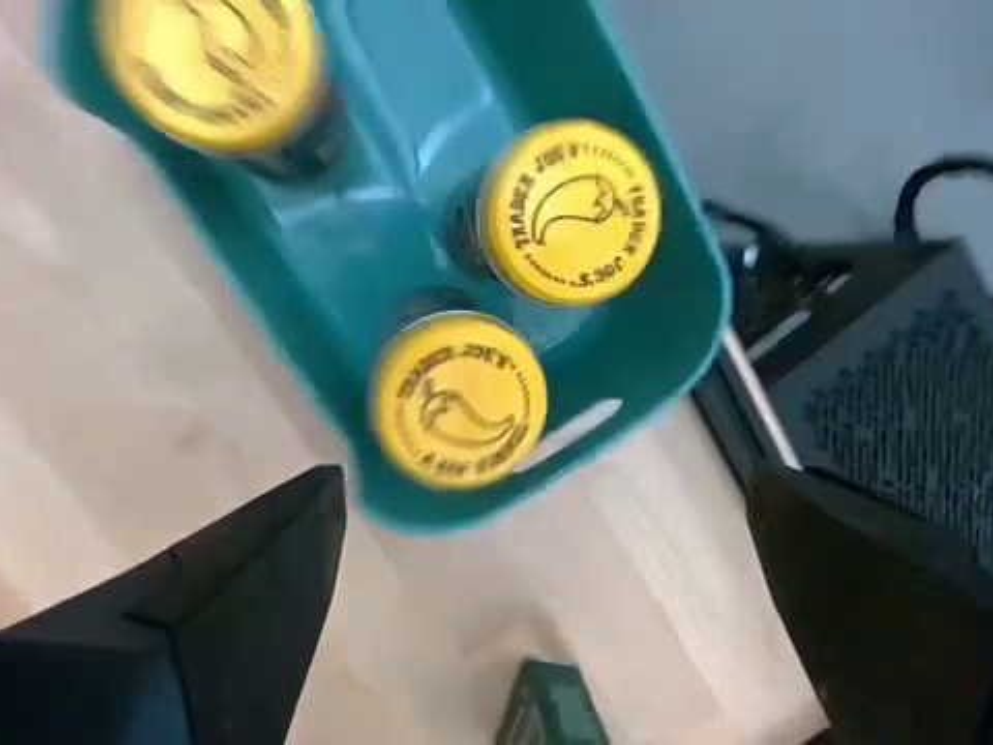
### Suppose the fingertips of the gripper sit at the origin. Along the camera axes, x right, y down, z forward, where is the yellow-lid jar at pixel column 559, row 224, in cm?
(0.9, -5.8, 6.6)

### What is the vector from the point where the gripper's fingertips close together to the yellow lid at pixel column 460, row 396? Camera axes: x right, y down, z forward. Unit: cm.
(-1.7, -1.3, 7.2)

